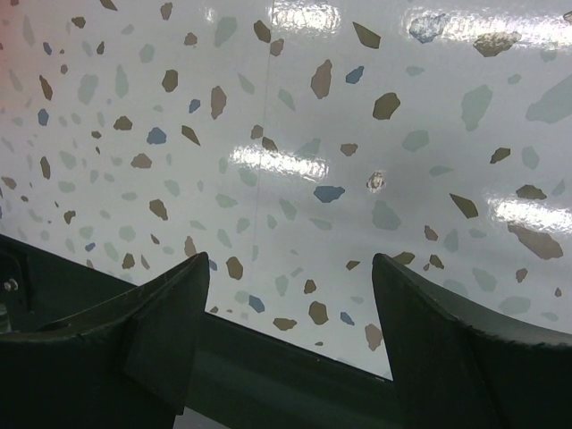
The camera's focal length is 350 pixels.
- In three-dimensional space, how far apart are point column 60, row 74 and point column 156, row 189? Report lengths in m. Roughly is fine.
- 0.12 m.
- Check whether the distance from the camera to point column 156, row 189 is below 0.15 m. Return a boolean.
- False
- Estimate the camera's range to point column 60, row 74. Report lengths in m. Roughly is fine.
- 0.27 m.
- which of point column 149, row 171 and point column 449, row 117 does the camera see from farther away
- Point column 149, row 171.
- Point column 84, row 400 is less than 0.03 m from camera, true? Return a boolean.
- False
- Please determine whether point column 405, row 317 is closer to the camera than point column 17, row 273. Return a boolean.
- True
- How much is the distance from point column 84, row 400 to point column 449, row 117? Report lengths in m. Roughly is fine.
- 0.19 m.
